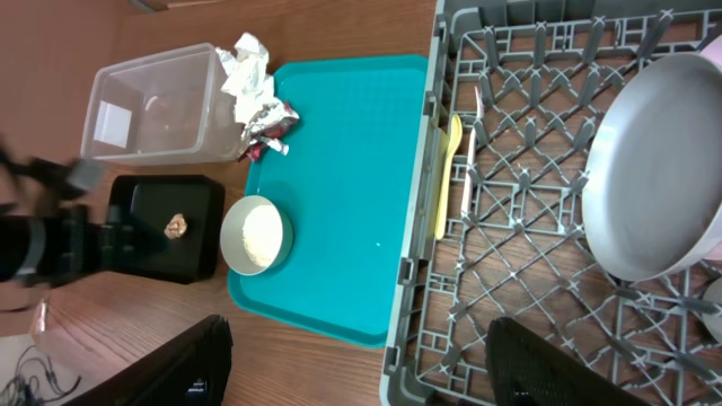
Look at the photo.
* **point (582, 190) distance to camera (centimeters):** 39
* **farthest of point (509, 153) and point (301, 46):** point (301, 46)
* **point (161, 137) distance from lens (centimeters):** 75
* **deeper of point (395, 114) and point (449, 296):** point (395, 114)
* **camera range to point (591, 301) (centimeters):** 39
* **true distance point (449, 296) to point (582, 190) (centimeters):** 19
